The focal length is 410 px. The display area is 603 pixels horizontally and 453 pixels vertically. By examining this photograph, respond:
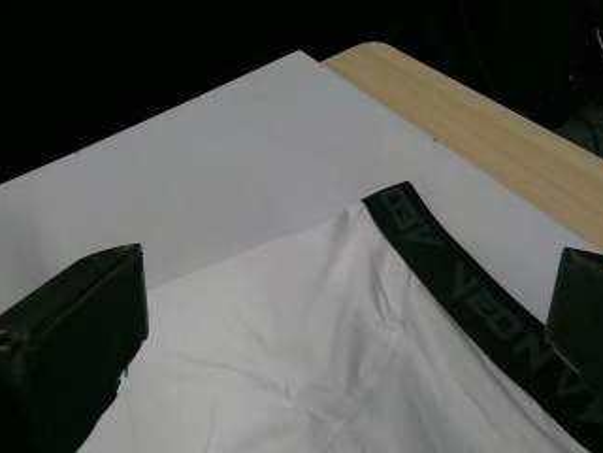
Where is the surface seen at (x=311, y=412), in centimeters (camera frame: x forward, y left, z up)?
(20.4, -0.5, -9.3)

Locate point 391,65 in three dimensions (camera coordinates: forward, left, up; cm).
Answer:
(44.1, -9.7, 17.4)

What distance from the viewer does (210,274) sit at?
10.61 inches

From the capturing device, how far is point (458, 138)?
0.354 m

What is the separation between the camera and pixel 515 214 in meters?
0.267

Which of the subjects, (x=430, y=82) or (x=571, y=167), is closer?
(x=571, y=167)

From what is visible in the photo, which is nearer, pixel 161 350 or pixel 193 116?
pixel 161 350

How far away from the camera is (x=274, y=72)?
42.2 centimetres

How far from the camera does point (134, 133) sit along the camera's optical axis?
39.0cm

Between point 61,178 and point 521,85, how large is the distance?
1291mm

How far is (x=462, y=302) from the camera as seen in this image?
229 millimetres

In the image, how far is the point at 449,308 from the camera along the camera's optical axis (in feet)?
0.750

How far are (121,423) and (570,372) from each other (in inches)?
8.93

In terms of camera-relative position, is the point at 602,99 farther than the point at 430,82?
Yes

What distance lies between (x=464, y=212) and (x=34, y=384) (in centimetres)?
26.4

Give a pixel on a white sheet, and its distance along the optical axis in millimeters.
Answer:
(170, 159), 355 millimeters

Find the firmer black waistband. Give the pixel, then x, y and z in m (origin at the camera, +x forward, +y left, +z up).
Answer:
(460, 284), at (0.237, -0.092, -0.033)

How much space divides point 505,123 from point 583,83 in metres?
1.137

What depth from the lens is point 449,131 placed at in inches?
14.24
